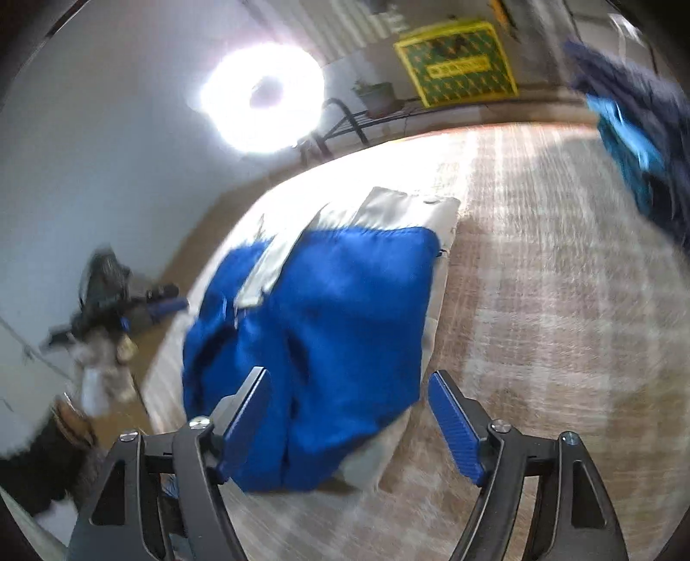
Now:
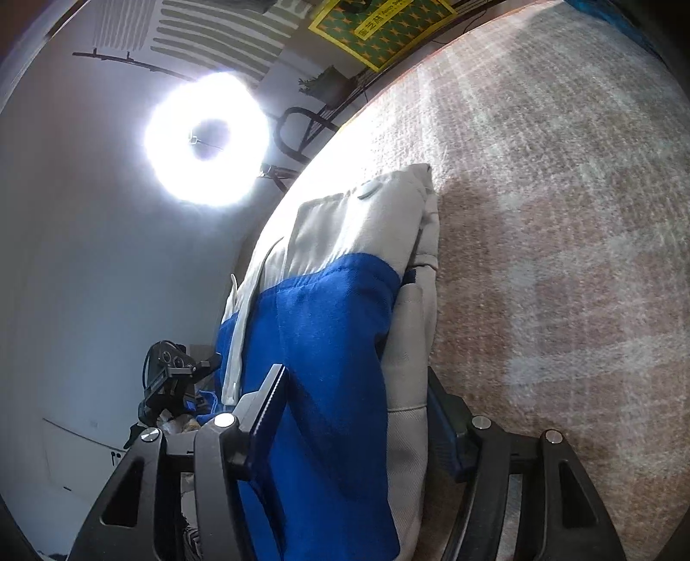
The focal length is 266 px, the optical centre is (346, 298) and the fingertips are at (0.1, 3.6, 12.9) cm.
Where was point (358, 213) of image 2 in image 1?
[423, 209]
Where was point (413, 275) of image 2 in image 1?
[441, 253]
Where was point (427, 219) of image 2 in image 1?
[451, 230]
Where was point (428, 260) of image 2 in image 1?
[447, 250]
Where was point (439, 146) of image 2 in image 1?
[467, 193]
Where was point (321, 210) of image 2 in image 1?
[391, 197]
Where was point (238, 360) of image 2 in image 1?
[274, 271]
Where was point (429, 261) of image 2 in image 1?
[447, 251]
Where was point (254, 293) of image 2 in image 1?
[305, 229]
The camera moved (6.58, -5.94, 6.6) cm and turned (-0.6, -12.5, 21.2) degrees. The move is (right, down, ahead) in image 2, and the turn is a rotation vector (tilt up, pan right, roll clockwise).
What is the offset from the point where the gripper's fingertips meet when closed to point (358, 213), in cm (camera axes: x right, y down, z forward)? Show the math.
In image 1: (423, 209)
Lens distortion: small
With the camera's turn undone = (423, 209) rotated by (0.6, 12.5, -21.2) degrees = (447, 164)
Disparity in x = 447 - 358 = 89 px
Pixels from centre = 447 - 346 = 101 px
Depth = (focal length · move right - pixels from centre · move ahead) / disparity = (266 · 6.58 - 101 · 6.6) / 89 = (1750.28 - 666.6) / 89 = 1083.68 / 89 = 12.2 cm
Right of the camera = (x - centre x) · depth / focal length = (358 - 346) · 12.2 / 266 = 0.6 cm
Down from the camera = (y - centre y) · depth / focal length = (213 - 298) · 12.2 / 266 = -3.9 cm
Offset = (right, down, depth) - fingertips = (0.6, -3.9, 12.2) - (0.1, 3.6, 12.9) = (0.5, -7.5, -0.7) cm
Would closing now pinch that exact spot? no
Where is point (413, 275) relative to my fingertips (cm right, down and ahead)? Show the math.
In image 1: (441, 253)
Lens distortion: too large to triangulate
Estimated depth ≈ 11.2 cm
Right of the camera = (x - centre x) · depth / focal length = (413 - 346) · 11.2 / 266 = 2.8 cm
Down from the camera = (y - centre y) · depth / focal length = (275 - 298) · 11.2 / 266 = -1.0 cm
Offset = (right, down, depth) - fingertips = (2.8, -1.0, 11.2) - (0.1, 3.6, 12.9) = (2.7, -4.6, -1.7) cm
Would closing now pinch that exact spot? no
